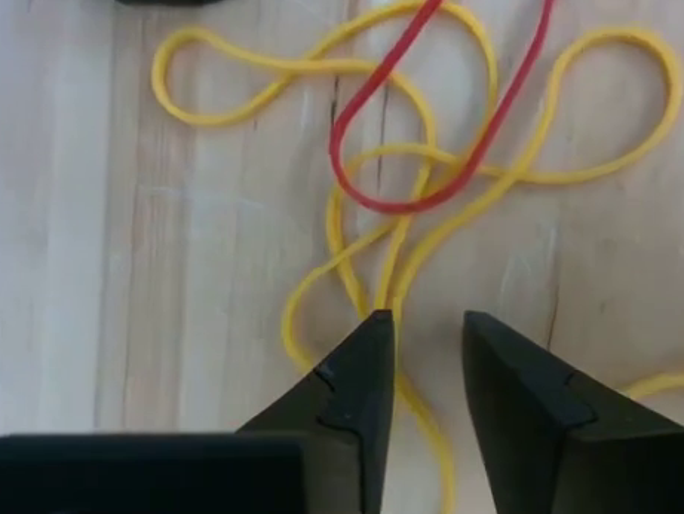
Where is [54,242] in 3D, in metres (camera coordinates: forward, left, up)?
(0.139, 0.078, 0.004)

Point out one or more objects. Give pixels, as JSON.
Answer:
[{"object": "tangled yellow band", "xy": [514, 174]}, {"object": "red band", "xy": [408, 181]}]

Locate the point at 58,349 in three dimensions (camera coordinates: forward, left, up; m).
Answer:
(0.139, 0.076, -0.025)

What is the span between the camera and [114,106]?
0.13 meters

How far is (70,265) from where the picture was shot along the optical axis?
13.8 centimetres

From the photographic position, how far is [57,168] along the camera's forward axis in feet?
0.46

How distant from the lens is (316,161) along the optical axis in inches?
4.56

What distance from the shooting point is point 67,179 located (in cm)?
13.8

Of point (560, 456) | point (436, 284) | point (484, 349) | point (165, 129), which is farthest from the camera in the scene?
point (165, 129)

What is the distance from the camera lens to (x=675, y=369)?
0.09 meters

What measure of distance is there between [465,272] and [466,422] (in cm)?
3.3

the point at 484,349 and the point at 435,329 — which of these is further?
the point at 435,329

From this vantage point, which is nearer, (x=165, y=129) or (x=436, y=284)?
(x=436, y=284)

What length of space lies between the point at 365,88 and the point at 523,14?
0.04 metres

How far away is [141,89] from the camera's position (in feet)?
0.43

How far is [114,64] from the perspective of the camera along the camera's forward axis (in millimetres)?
133

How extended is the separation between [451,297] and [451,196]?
0.074 feet

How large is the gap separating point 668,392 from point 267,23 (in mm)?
123
